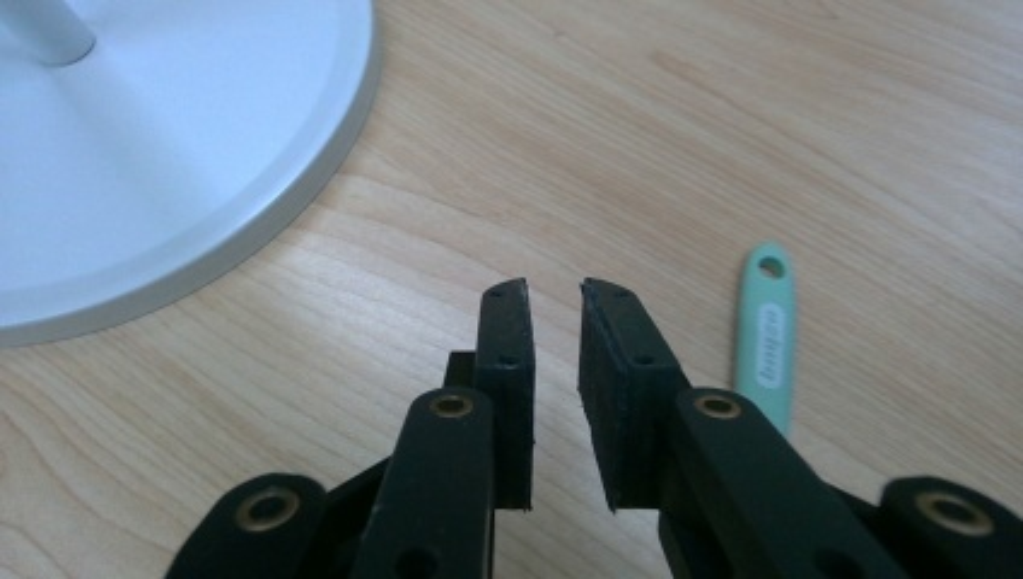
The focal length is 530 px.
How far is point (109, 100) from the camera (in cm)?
17.1
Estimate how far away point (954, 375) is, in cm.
14.6
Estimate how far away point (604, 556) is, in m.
0.13
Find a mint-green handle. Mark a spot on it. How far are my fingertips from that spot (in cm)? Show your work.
Where the fingertips would meet: at (552, 319), depth: about 11.2 cm
Mint-green handle: at (766, 343), depth: about 14.2 cm
Forward = object depth - fingertip depth = 14.2 - 11.2 = 3.0 cm
Right of the fingertips: about 6.1 cm
Down from the fingertips: about 0.8 cm
Total distance = sqrt(forward^2 + right^2 + down^2) = sqrt(3.0^2 + 6.1^2 + 0.8^2) = 6.8 cm
